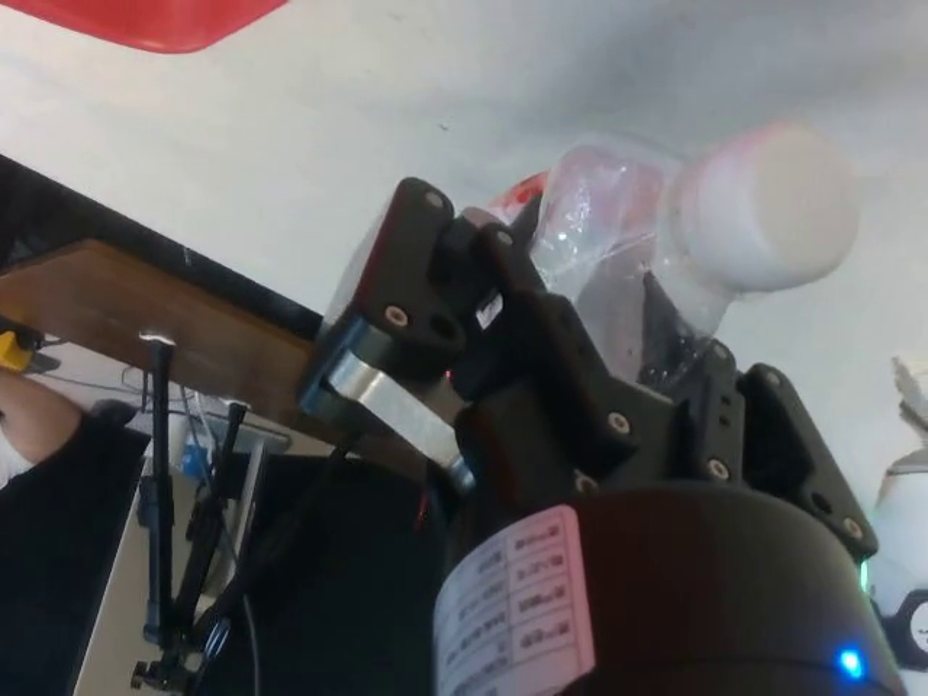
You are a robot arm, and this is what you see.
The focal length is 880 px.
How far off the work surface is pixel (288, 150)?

0.000 m

